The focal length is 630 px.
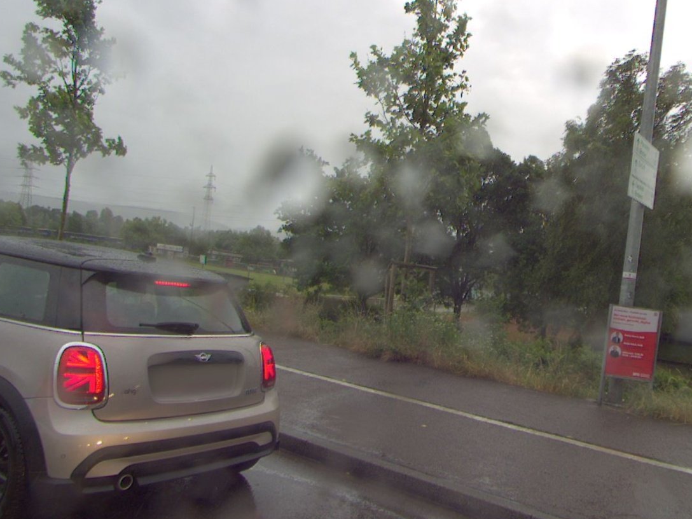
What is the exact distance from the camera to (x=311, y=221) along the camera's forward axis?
47.5 meters

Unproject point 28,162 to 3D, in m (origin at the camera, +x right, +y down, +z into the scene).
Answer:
(-8.50, -2.52, 18.77)

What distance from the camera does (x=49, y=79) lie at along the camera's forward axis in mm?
18028

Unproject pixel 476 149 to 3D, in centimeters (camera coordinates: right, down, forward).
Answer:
(220, -178, 1039)

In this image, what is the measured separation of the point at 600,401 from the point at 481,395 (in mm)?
1545

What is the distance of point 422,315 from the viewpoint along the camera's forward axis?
10996mm

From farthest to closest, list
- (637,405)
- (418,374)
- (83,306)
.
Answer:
(418,374) → (637,405) → (83,306)

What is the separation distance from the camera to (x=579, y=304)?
32477mm

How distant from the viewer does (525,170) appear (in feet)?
127

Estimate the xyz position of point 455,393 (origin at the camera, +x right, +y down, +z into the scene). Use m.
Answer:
(1.35, 1.59, 7.58)

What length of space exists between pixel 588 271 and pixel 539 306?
3.37 meters

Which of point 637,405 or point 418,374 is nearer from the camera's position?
point 637,405

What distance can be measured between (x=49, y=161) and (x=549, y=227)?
82.1ft

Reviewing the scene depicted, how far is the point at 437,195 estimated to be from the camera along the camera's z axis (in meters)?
11.1

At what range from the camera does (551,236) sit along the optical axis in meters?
32.4

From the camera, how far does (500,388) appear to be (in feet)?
26.6

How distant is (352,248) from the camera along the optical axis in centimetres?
4180

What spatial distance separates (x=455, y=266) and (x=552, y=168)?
1122cm

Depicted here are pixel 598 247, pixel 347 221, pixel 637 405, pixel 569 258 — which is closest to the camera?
pixel 637 405

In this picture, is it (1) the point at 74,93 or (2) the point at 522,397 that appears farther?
(1) the point at 74,93

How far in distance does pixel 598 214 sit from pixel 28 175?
24604 millimetres

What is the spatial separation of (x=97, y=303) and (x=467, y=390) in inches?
209

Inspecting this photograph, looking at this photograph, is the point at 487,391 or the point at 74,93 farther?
the point at 74,93
